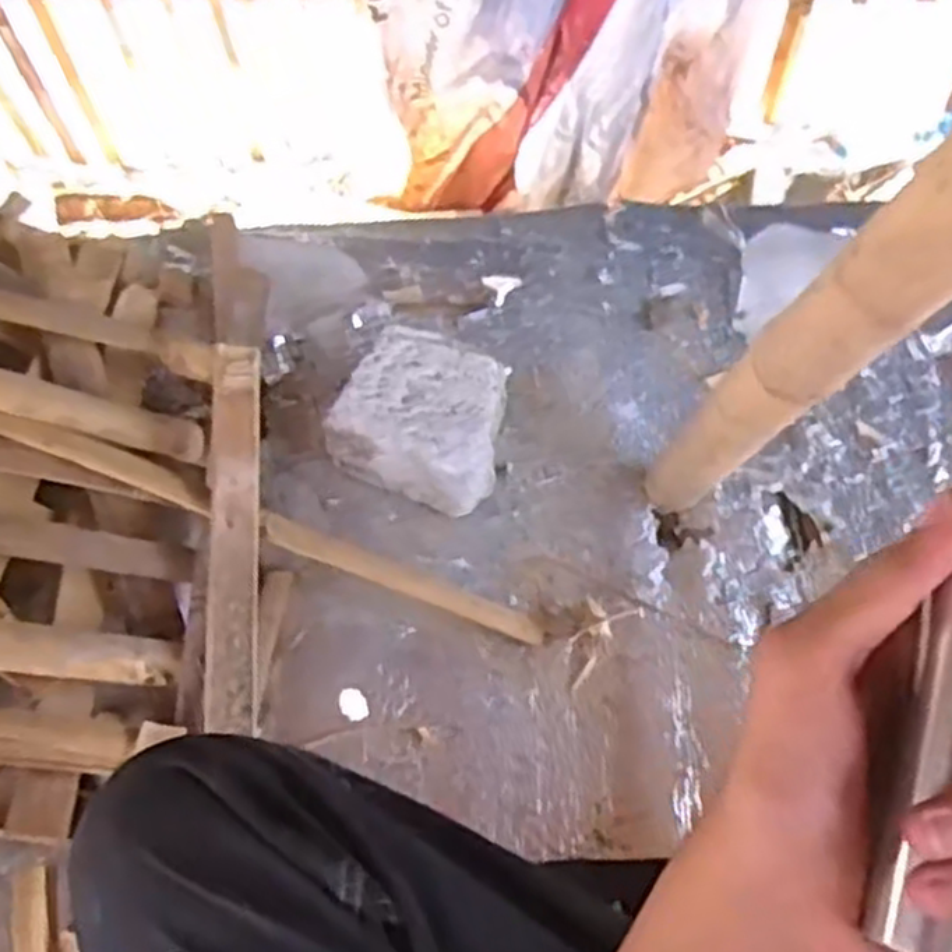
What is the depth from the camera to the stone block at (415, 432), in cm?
82.3
